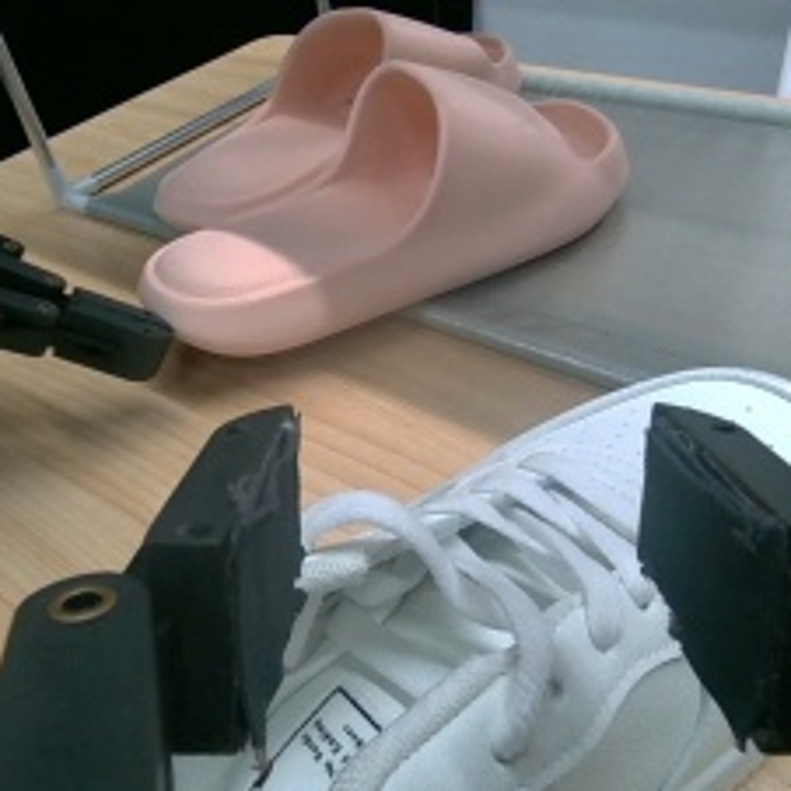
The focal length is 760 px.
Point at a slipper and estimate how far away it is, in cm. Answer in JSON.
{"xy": [477, 173], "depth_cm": 32.5}
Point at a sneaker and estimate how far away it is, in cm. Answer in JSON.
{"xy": [495, 708], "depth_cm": 11.4}
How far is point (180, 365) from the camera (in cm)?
34.2
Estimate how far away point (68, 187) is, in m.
0.47
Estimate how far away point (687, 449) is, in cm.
9.0
